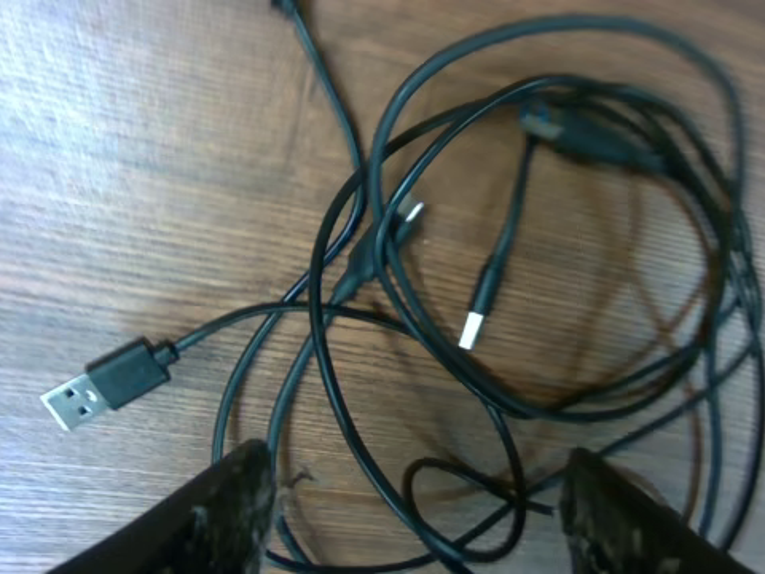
<question>The USB plug at [128, 372]: how far in front of the fingers, along the direction the hand points? Answer in millimeters. No need to be exact. Say it as you would aloud.</question>
<answer>sixty-one millimetres</answer>
<question>For alignment with the USB plug at [128, 372], would you move the gripper left or right?</question>
<answer>left</answer>
